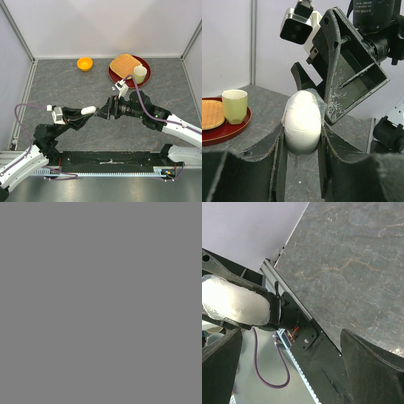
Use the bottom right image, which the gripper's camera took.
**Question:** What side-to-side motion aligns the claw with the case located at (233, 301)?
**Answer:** 3.9 cm left

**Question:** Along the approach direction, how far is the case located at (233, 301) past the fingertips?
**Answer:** about 0.8 cm

